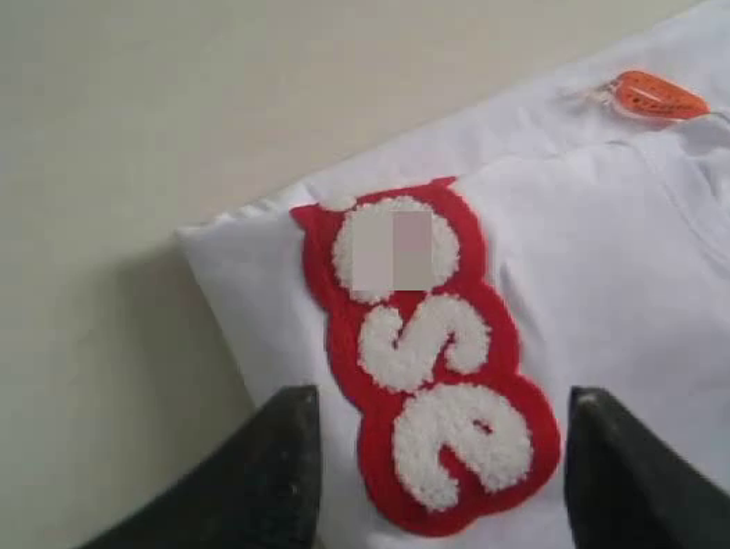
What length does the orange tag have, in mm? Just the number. 51
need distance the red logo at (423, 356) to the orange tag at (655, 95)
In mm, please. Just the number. 203
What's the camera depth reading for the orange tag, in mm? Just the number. 358
